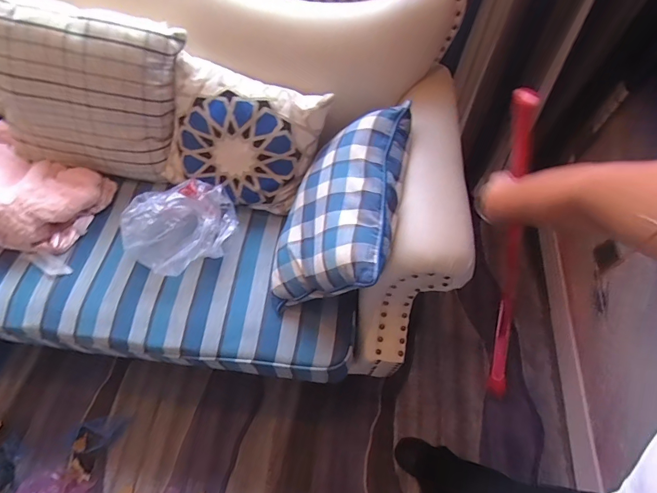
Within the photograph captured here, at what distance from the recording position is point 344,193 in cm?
84.3

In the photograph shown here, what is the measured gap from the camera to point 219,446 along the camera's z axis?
1.139 metres

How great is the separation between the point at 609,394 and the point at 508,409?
0.282m

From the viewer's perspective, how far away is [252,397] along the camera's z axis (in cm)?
119.0

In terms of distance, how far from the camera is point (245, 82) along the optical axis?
0.923m

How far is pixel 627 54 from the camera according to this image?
112.1 cm

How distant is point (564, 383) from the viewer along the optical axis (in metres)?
1.200

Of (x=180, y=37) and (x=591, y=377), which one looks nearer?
(x=180, y=37)

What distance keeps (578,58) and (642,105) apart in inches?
8.32

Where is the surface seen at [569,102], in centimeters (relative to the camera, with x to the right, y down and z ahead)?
(77.2, -46.2, 123.1)

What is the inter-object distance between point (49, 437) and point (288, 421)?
2.352 ft

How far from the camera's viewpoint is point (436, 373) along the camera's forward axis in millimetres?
1247

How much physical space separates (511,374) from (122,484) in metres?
1.223

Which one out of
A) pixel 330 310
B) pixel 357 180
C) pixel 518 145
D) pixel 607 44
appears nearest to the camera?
pixel 357 180

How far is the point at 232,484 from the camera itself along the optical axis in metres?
1.100

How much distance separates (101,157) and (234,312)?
0.557m

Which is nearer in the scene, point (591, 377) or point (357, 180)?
point (357, 180)

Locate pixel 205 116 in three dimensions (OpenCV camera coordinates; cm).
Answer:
(-30.3, -31.9, 93.1)

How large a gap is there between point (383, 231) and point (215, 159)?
1.580ft

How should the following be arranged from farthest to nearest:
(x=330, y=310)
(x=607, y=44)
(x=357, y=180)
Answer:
(x=607, y=44) → (x=330, y=310) → (x=357, y=180)

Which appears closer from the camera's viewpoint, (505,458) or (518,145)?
(505,458)

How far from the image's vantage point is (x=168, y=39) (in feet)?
2.817

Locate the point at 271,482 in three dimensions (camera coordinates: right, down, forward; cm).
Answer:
(-16.9, 68.8, 111.2)
